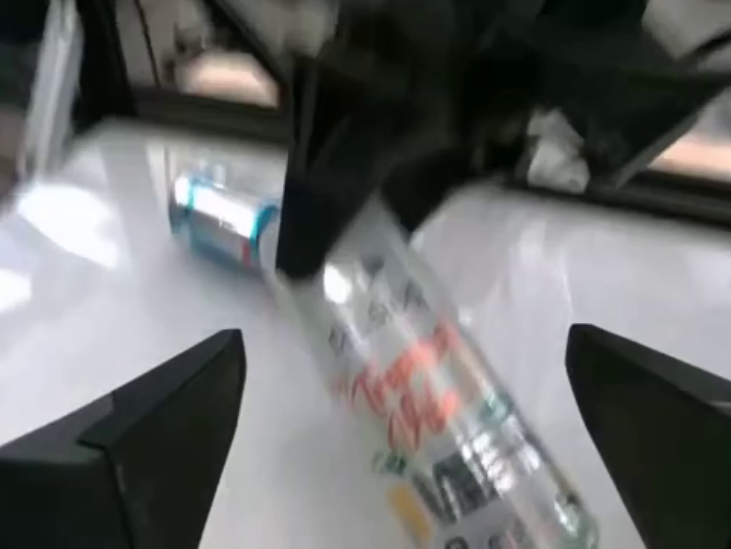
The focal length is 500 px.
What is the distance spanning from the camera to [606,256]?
15.60 inches

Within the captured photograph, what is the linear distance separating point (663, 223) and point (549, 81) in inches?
13.79

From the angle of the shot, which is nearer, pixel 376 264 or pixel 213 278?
pixel 376 264

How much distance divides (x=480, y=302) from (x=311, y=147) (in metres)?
0.21

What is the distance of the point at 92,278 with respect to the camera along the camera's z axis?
1.068ft

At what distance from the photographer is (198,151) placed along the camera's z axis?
0.46 m

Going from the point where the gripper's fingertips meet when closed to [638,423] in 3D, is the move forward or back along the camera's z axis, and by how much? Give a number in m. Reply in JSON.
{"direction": "back", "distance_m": 0.026}

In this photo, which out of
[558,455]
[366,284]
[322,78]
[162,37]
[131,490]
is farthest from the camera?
[162,37]

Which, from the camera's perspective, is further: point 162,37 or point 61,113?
point 162,37

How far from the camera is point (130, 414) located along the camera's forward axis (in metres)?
0.07

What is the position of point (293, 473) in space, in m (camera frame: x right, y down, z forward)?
(-0.036, 0.098, 0.241)

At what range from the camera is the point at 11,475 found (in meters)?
0.04

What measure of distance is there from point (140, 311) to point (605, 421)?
0.29 m

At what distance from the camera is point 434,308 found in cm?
17.9

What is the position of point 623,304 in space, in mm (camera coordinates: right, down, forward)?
(186, 21, 355)

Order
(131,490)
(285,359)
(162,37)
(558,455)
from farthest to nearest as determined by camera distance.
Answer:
1. (162,37)
2. (285,359)
3. (558,455)
4. (131,490)

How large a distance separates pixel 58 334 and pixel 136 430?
27.3cm

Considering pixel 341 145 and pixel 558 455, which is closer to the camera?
pixel 341 145

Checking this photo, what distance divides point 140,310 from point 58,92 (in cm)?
23.0

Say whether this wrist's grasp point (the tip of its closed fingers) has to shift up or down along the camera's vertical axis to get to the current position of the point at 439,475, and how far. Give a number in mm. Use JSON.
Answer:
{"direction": "down", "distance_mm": 48}

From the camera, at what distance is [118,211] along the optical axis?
1.255 ft

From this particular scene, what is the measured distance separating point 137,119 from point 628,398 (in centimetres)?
50.9

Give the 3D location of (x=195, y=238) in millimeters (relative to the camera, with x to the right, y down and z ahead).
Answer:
(-113, -24, 324)

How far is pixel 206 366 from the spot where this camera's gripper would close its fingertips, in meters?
0.04

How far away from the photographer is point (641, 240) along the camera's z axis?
1.368ft

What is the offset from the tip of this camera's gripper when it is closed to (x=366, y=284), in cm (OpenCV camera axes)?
(-0.8, -1.5, 7.0)

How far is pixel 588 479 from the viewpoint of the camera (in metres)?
0.25
